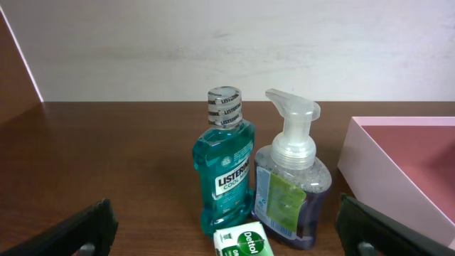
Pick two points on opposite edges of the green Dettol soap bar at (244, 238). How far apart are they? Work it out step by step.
True size: about 5.6 cm
Edges: (213, 238), (266, 238)
Apparent size = 266 - 213 = 53 px
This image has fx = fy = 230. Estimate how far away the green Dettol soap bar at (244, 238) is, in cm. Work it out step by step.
Distance = focal length * true size / apparent size = 230 * 5.6 / 53 = 24.3 cm
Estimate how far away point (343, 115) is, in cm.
54.1
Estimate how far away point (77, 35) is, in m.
0.563
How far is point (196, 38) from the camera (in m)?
0.553
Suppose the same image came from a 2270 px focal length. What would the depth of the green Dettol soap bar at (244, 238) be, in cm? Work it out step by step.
Distance = focal length * true size / apparent size = 2270 * 5.6 / 53 = 239.8 cm
